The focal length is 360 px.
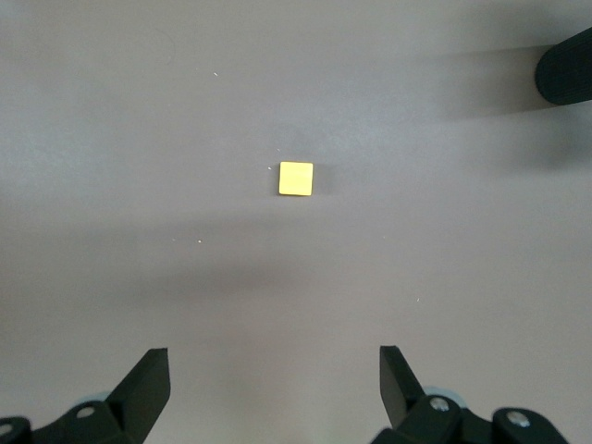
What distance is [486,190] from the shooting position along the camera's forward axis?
23.60 inches

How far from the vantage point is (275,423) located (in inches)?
26.34

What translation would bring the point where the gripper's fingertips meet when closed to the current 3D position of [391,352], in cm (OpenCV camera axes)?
(4.7, -0.9, -2.5)

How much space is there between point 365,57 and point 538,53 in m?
0.276

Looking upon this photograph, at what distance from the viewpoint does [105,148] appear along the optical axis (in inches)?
23.41

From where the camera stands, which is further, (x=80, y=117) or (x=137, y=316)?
(x=137, y=316)

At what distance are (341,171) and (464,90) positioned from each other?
0.778 feet

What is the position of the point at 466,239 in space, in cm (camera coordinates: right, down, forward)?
(28.9, 2.7, 61.3)

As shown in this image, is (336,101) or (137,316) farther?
(137,316)

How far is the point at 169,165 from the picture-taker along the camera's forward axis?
598 millimetres

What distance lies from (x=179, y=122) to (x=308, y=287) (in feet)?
1.156

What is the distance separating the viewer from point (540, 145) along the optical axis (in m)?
0.588

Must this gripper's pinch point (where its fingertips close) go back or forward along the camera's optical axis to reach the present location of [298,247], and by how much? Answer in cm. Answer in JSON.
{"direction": "forward", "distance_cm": 45.4}

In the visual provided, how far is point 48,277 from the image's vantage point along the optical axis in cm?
62.9

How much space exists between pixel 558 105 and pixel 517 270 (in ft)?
0.920

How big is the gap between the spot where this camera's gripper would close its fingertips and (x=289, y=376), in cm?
53.7

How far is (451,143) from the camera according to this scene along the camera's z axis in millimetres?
589

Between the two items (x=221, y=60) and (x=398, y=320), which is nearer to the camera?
(x=221, y=60)

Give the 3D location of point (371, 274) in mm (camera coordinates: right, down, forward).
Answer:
(127, 88, 624)

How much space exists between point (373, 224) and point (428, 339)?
23.6 cm

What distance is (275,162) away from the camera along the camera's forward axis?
0.597 meters

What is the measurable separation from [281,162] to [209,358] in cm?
38.0

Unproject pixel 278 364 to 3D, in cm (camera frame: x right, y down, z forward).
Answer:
(-3.5, 25.8, 65.1)

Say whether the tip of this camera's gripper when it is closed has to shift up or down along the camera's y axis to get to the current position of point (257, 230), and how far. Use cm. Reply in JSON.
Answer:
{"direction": "up", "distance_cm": 4.7}

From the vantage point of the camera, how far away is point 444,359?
25.44 inches
